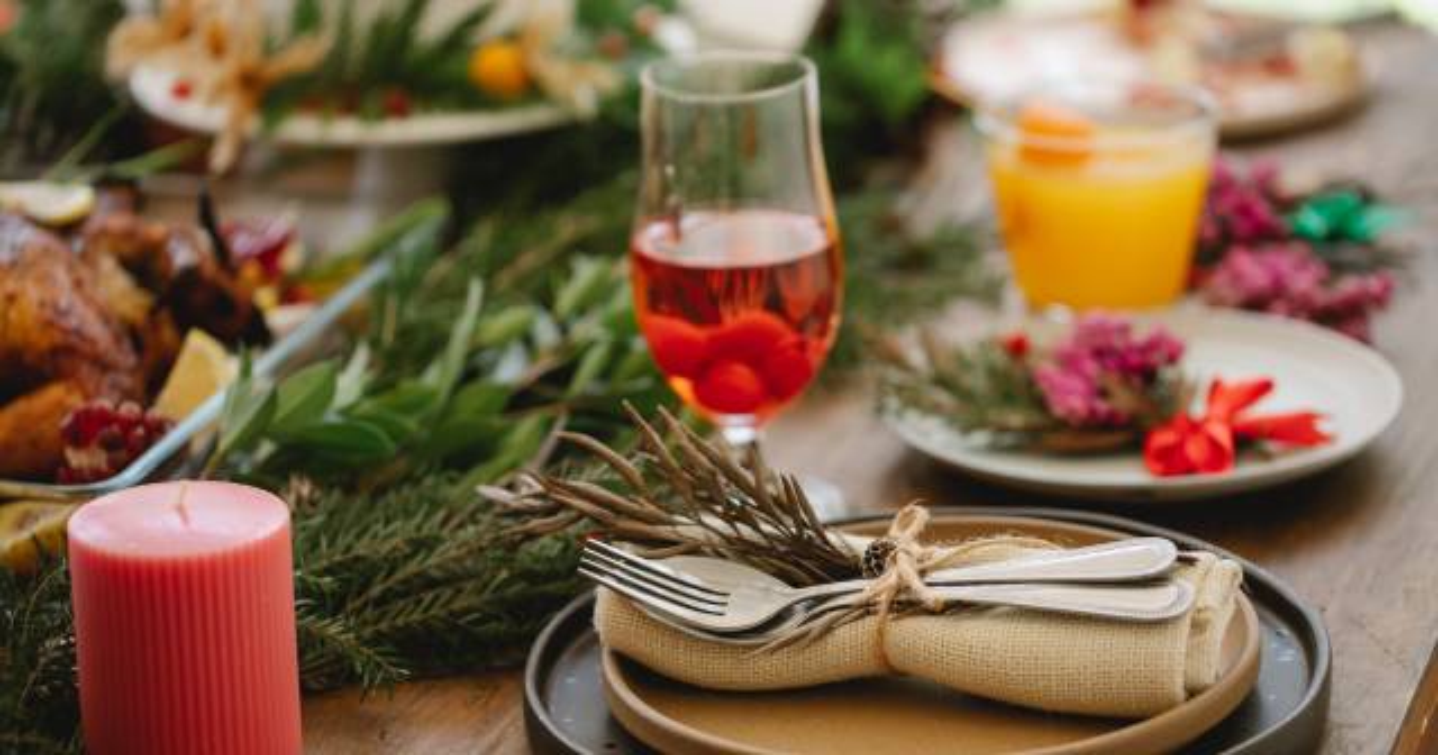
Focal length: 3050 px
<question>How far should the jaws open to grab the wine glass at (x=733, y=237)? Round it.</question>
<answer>8 centimetres.</answer>
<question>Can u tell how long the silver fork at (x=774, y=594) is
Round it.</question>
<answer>19 centimetres.</answer>
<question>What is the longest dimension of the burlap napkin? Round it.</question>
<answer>19 centimetres.</answer>
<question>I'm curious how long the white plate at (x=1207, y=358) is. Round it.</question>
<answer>20 centimetres.</answer>
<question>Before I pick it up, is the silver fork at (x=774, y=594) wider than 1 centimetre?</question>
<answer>Yes.</answer>
